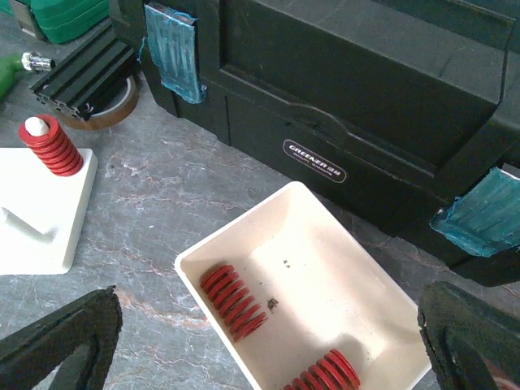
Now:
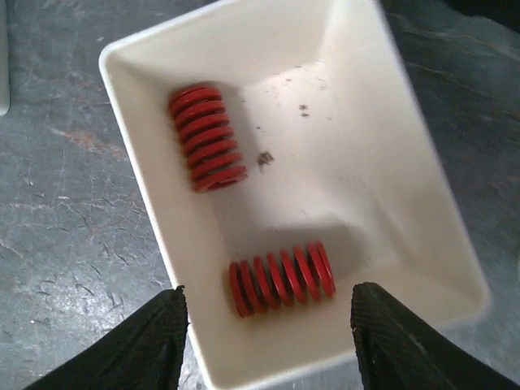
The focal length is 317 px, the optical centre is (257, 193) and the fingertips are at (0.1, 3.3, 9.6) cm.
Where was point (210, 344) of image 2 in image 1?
out of view
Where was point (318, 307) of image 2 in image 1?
out of view
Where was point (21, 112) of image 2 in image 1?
[78, 272]
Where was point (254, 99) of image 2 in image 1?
[252, 265]
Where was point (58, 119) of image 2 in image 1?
[106, 280]
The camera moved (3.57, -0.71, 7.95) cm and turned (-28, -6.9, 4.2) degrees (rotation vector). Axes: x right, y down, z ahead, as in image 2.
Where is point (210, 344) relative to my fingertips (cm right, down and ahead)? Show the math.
In image 1: out of view, so can't triangulate
Depth by eye ≈ 12.7 cm
Right of the camera = (x - centre x) · depth / focal length = (210 - 257) · 12.7 / 317 = -1.9 cm
Down from the camera = (y - centre y) · depth / focal length = (344 - 193) · 12.7 / 317 = 6.0 cm
Offset = (right, down, depth) - fingertips = (-1.9, 6.0, 12.7) - (0.1, 3.3, 9.6) = (-2.0, 2.7, 3.1) cm
Between the fingers? no
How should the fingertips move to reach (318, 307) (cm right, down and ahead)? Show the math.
In image 1: out of view, so can't triangulate
Depth by eye ≈ 15.5 cm
Right of the camera = (x - centre x) · depth / focal length = (318 - 257) · 15.5 / 317 = 3.0 cm
Down from the camera = (y - centre y) · depth / focal length = (307 - 193) · 15.5 / 317 = 5.6 cm
Offset = (right, down, depth) - fingertips = (3.0, 5.6, 15.5) - (0.1, 3.3, 9.6) = (2.9, 2.3, 5.9) cm
Between the fingers? no
